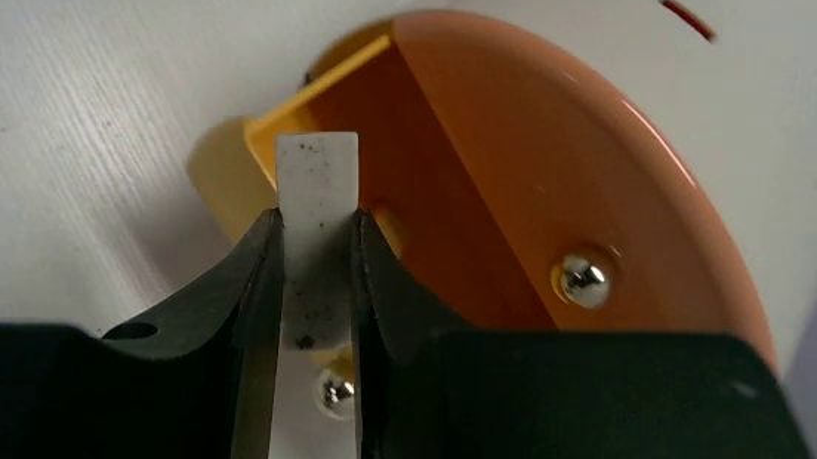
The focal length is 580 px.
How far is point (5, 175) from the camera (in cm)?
30.8
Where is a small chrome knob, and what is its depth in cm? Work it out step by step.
Position in the image: (585, 276)
Opposite edges: (583, 253), (583, 307)
Apparent size = 307 − 253 = 54 px
True size ≈ 1.9 cm
Depth = focal length × true size / apparent size = 580 × 1.9 / 54 = 20.4 cm
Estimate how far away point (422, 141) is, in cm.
25.7
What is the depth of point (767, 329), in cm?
17.7
